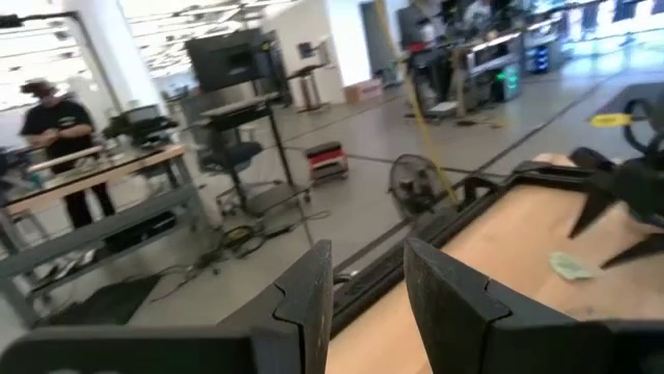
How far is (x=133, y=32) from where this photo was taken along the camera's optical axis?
413.0 cm

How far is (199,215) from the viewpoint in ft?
8.85

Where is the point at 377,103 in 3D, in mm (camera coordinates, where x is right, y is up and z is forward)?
(808, 1656, 6408)

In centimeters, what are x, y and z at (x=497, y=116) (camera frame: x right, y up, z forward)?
(206.9, 93.3, 425.0)

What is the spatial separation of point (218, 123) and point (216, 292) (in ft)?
4.37

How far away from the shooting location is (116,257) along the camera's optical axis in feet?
8.01

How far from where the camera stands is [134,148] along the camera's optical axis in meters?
2.43

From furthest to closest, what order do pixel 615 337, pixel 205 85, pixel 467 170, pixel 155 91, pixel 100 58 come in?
pixel 155 91, pixel 100 58, pixel 467 170, pixel 205 85, pixel 615 337

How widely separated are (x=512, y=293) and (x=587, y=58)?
7.16 meters

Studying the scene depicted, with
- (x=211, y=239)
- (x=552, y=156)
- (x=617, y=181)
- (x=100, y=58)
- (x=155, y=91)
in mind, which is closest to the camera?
(x=617, y=181)

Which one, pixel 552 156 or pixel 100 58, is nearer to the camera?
pixel 552 156

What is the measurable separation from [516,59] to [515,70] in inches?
11.38

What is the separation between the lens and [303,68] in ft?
21.03

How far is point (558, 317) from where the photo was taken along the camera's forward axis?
0.192ft

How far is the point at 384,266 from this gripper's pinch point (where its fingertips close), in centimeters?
45.6

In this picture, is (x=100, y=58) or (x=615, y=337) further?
(x=100, y=58)

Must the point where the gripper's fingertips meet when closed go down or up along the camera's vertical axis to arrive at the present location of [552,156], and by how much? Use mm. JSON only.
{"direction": "up", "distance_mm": 99}

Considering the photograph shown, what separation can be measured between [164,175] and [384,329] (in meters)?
2.63

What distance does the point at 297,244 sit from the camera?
2.48m

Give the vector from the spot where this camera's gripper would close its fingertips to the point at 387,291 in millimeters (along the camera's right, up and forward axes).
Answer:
(68, -130, 386)

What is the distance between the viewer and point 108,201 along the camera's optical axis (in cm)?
278.2

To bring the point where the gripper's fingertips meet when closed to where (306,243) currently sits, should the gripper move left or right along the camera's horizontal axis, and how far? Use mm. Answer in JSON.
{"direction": "left", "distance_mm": 215}

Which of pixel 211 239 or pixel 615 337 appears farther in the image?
pixel 211 239

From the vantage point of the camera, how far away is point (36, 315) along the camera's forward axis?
2.15 meters

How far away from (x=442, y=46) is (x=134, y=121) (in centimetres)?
403.0

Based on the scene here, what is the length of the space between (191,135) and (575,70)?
5.80 m

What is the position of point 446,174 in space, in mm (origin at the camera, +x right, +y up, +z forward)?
(1004, 146, 3013)
